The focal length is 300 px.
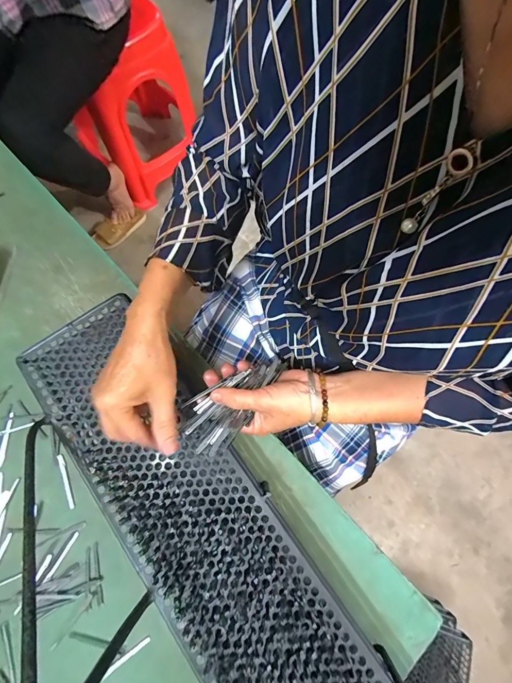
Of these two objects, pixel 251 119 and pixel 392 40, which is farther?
pixel 251 119

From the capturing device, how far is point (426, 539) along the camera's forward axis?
36.76 inches

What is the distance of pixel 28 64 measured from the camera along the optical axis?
0.668m

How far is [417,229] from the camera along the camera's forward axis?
0.659 feet

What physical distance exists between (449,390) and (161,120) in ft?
5.332

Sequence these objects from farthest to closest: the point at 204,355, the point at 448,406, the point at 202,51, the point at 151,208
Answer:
the point at 202,51, the point at 151,208, the point at 204,355, the point at 448,406

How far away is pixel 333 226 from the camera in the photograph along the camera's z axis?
0.243 metres

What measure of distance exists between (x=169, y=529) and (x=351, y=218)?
0.343m

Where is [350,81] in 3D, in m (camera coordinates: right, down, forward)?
(0.058, -0.159, 0.181)

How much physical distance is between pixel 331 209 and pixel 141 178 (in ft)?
3.609

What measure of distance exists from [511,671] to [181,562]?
1.229 meters

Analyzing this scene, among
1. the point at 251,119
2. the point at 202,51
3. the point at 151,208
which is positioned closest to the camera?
the point at 251,119

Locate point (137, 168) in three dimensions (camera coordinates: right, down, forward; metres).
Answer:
(-0.416, -0.609, 1.051)

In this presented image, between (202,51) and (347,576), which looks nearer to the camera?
(347,576)

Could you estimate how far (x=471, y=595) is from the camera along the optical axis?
0.888 meters

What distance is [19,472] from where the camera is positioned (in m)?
0.395

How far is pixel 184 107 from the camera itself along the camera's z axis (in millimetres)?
1046

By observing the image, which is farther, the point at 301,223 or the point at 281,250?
the point at 281,250

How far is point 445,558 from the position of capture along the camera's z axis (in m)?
0.924

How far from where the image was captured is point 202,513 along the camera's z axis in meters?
0.320

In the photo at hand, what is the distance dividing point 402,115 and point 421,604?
1.602ft

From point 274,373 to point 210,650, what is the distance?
0.887 feet

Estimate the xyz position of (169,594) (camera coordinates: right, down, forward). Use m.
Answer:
(-0.085, 0.251, 0.301)
